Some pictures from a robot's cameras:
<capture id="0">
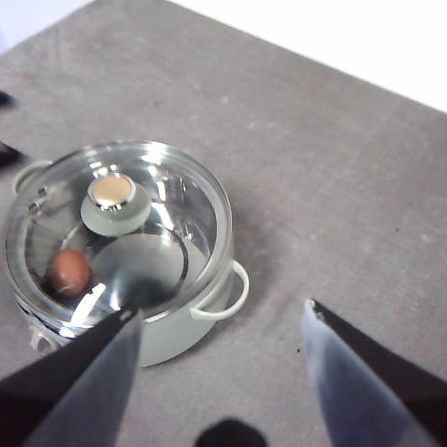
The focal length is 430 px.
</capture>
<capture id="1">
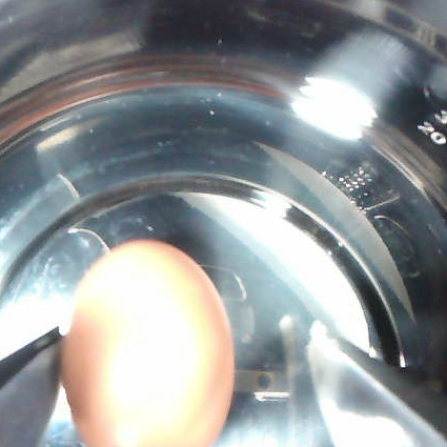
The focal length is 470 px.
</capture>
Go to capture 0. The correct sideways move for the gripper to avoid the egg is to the right.
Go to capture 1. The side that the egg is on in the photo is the left.
